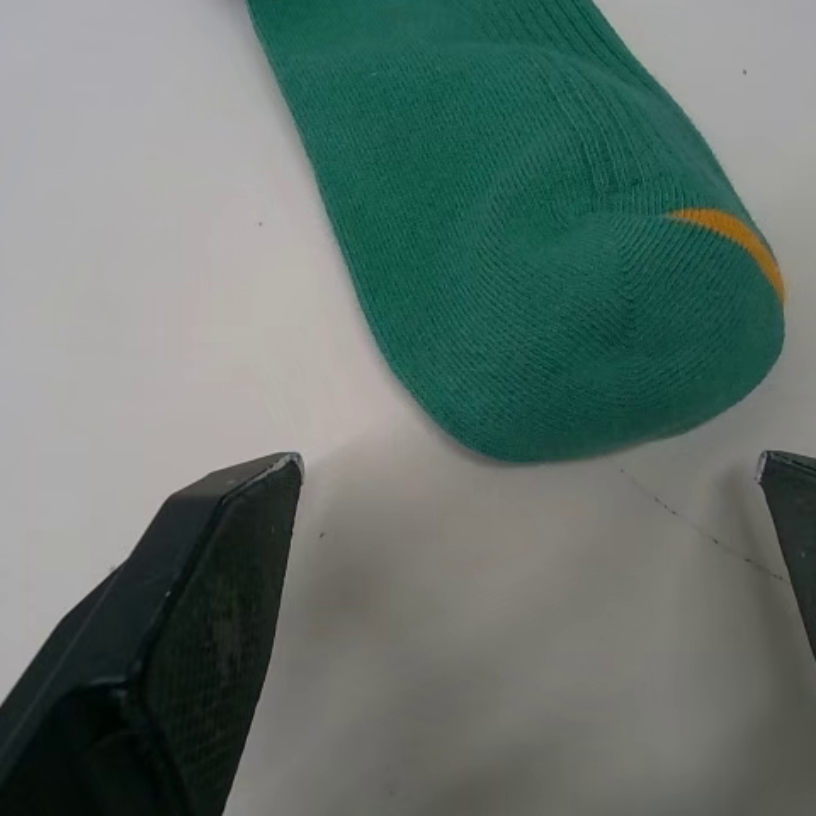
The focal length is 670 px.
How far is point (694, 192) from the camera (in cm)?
10.3
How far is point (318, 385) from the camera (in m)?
0.117
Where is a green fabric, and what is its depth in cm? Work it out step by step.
Location: (502, 160)
Edges: (346, 261), (694, 129)
Size in the image = √((694 - 346)² + (261 - 129)²) = 372 px
Actual size ≈ 6.9 cm
Depth = focal length × actual size / size in the image = 670 × 6.9 / 372 = 12.4 cm
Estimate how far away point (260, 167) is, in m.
0.137
